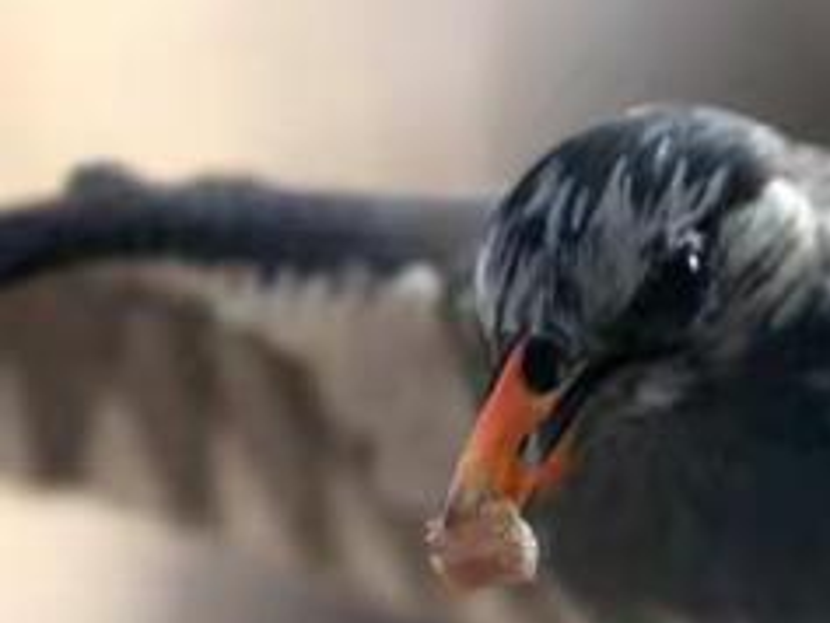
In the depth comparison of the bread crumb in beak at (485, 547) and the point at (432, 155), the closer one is the bread crumb in beak at (485, 547).
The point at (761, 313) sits 82.9 cm from the camera.
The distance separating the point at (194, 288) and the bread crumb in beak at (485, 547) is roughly 19.7 cm.
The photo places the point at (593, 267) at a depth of 76.8 cm.
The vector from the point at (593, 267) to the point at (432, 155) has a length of 32.1 cm.
